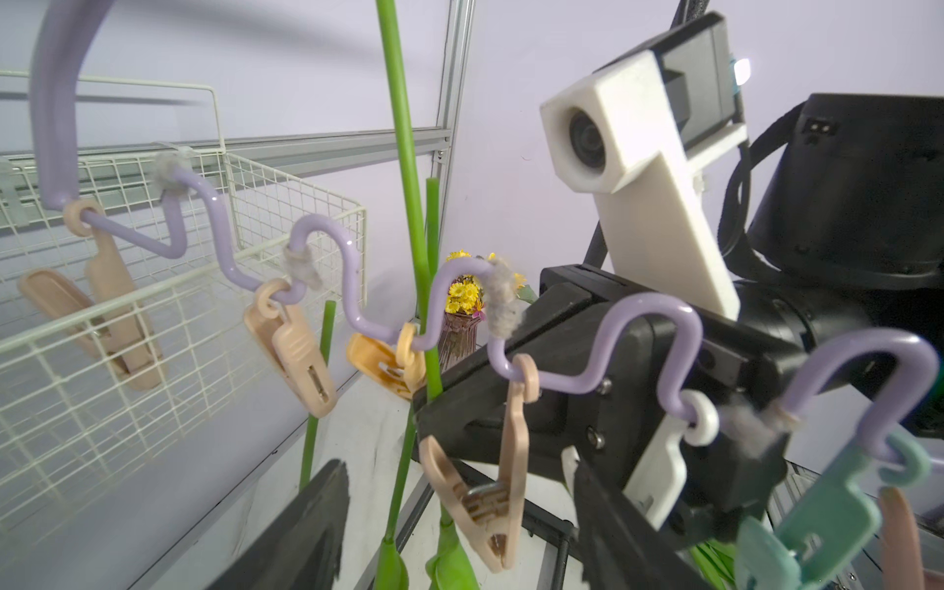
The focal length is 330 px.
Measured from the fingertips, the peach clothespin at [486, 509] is 20 millimeters away.
